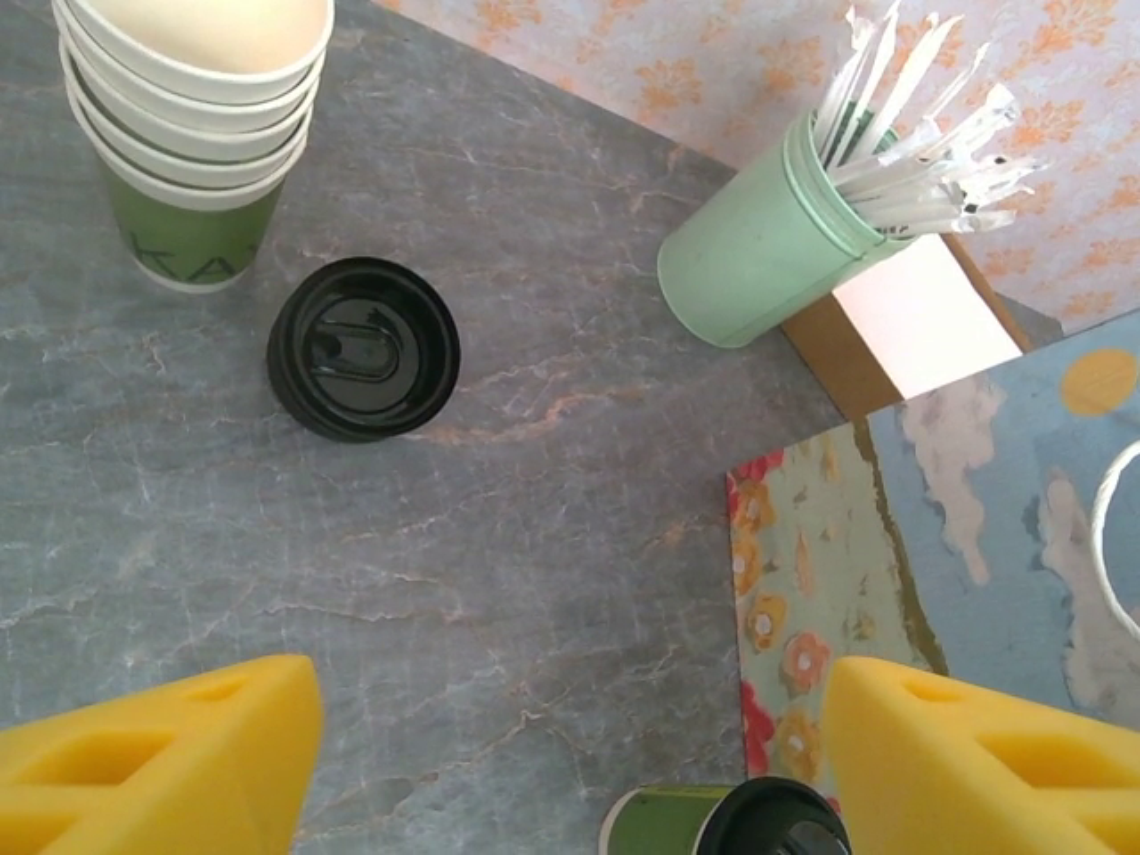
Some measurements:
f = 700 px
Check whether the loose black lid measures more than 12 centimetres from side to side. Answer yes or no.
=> No.
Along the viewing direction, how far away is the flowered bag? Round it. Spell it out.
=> Thirty-five centimetres.
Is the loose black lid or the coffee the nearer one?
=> The coffee.
